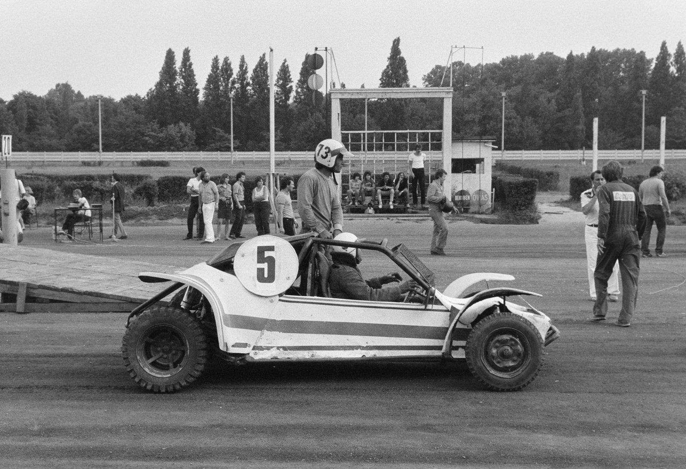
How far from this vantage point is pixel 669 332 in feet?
28.0

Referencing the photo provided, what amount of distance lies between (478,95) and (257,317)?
70039 millimetres

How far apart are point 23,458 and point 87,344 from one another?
3.25 meters

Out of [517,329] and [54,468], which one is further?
[517,329]

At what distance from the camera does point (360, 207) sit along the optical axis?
2517 centimetres

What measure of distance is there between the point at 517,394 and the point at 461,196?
20.1 m

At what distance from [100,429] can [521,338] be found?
3.37 m

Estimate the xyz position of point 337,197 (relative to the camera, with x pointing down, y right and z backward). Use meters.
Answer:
(-0.41, -0.06, -8.28)

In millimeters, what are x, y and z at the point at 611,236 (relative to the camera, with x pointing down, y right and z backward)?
(28, 3135, -8695)

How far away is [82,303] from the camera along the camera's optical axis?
31.4 feet

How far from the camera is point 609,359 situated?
7.32 metres

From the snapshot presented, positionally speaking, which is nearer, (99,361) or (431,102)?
(99,361)

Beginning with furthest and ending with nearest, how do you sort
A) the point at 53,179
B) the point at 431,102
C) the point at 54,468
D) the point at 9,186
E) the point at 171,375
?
the point at 431,102 > the point at 53,179 > the point at 9,186 > the point at 171,375 > the point at 54,468

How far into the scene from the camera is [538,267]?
1416 centimetres

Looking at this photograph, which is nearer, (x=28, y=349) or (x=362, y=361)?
(x=362, y=361)

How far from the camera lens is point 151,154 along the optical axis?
208ft

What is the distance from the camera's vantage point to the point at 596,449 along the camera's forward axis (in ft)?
16.2

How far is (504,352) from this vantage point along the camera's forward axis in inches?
244

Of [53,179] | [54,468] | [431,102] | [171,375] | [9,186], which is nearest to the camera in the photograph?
[54,468]

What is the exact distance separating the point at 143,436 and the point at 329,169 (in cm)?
380

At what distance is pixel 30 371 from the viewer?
6859mm

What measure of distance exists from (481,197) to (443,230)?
10485mm

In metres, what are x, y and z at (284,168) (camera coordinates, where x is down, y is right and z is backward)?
(-4.25, -3.81, -48.16)
